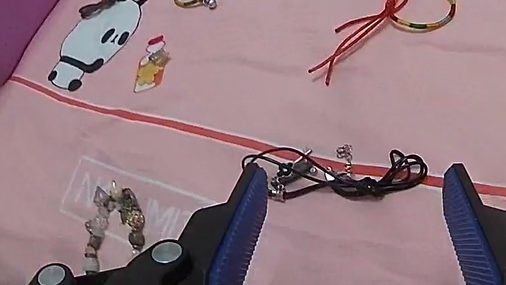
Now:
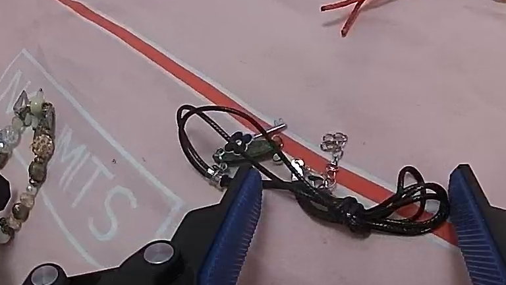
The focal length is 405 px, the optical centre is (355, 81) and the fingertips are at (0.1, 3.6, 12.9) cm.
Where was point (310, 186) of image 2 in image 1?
[341, 180]
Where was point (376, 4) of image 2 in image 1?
[342, 58]
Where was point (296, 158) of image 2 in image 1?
[327, 167]
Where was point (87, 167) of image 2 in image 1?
[181, 220]
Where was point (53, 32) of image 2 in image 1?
[105, 137]
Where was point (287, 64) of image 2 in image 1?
[299, 113]
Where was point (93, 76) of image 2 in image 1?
[160, 158]
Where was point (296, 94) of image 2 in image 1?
[313, 129]
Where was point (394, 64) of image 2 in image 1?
[366, 94]
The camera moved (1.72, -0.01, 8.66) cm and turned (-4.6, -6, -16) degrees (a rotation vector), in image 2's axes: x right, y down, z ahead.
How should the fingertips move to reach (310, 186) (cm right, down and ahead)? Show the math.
In image 1: (341, 180)
Lens distortion: small
Corrected for the turn = (341, 180) rotated by (4.6, 6, 16) degrees = (361, 145)
Shift in x = 361 - 310 = 51 px
Pixels from centre = 361 - 355 = 6 px
Depth = (focal length * move right - pixels from centre * move ahead) / shift = (405 * 1.72 - 6 * 8.66) / 51 = (696.6 - 51.96) / 51 = 644.64 / 51 = 12.6 cm
Right of the camera = (x - centre x) * depth / focal length = (310 - 355) * 12.6 / 405 = -1.4 cm
Down from the camera = (y - centre y) * depth / focal length = (186 - 81) * 12.6 / 405 = 3.3 cm
From the fingertips = (right, down, depth) - fingertips = (-1.4, 3.3, 12.6) - (0.1, 3.6, 12.9) = (-1.5, -0.3, -0.3) cm
Between the fingers? yes
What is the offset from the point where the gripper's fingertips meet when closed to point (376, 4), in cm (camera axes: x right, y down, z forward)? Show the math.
In image 1: (342, 58)
Lens distortion: small
Corrected for the turn = (342, 58) rotated by (4.6, 6, 16) degrees = (395, 29)
Shift in y = 29 - 4 = 25 px
Pixels from centre = 29 - 81 = -52 px
Depth = (focal length * move down - pixels from centre * move ahead) / shift = (405 * (-0.01) - (-52) * 8.66) / 25 = (-4.05 - (-450.32)) / 25 = 446.27 / 25 = 17.9 cm
Right of the camera = (x - centre x) * depth / focal length = (376 - 355) * 17.9 / 405 = 0.9 cm
Down from the camera = (y - centre y) * depth / focal length = (4 - 81) * 17.9 / 405 = -3.4 cm
From the fingertips = (right, down, depth) - fingertips = (0.9, -3.4, 17.9) - (0.1, 3.6, 12.9) = (0.8, -7.0, 5.0) cm
Between the fingers? no
